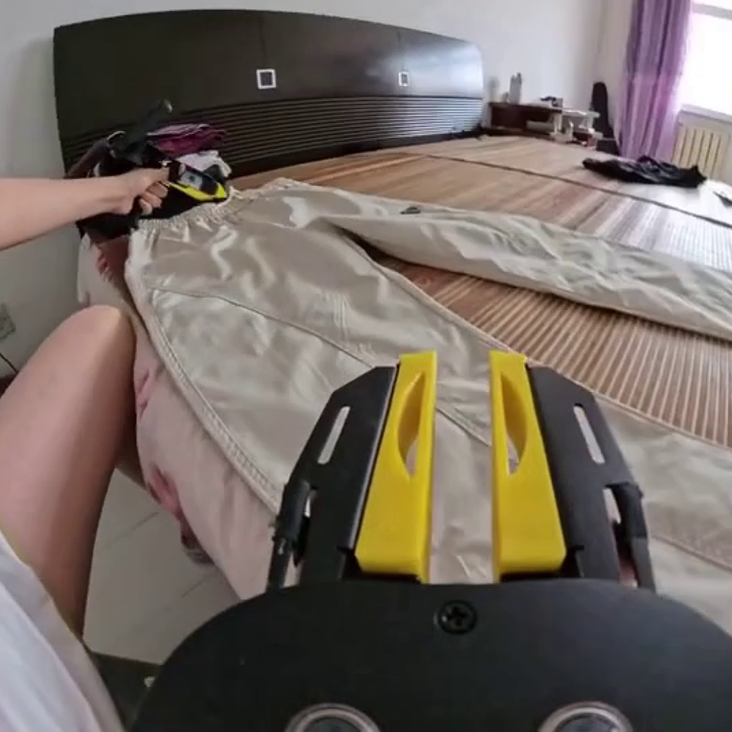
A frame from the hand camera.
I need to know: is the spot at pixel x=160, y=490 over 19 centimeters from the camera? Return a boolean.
true
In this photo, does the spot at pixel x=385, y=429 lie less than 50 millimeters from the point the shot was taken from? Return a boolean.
false
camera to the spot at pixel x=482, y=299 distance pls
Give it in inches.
17.2 inches
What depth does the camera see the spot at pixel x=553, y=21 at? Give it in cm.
192.6 centimeters
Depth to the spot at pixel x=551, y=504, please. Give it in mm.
66 millimeters
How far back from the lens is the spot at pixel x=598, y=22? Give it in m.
2.271 meters
